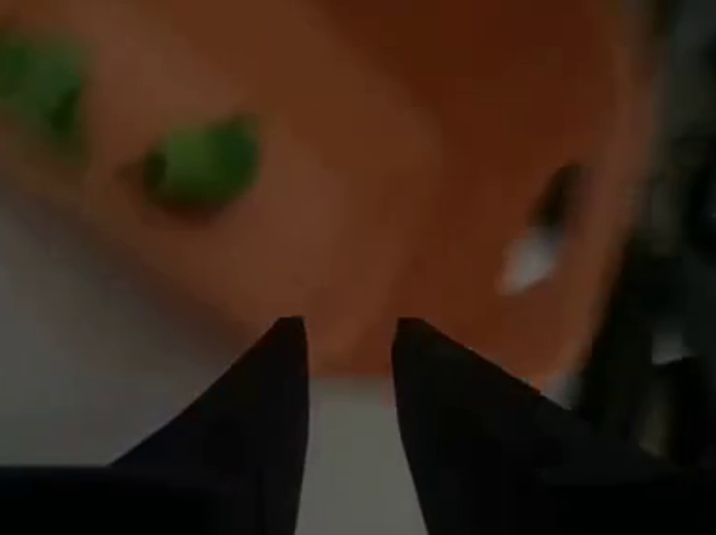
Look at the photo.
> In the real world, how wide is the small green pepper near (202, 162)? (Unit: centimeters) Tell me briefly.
The width across the small green pepper near (202, 162) works out to 3.4 centimeters.
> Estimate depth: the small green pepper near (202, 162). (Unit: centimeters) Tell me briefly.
In this image, the depth of the small green pepper near (202, 162) is roughly 17.5 centimeters.
